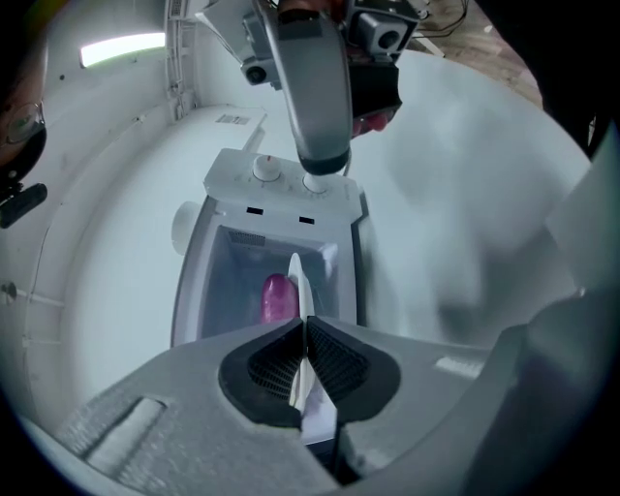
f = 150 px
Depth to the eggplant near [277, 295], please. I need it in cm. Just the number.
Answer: 15.5
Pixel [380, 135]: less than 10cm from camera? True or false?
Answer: false
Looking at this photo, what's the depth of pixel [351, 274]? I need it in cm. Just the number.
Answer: 21.8
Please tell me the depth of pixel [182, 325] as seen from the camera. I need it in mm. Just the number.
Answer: 126
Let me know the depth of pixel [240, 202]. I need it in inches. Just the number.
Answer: 7.7
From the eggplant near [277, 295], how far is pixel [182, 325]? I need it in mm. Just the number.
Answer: 120
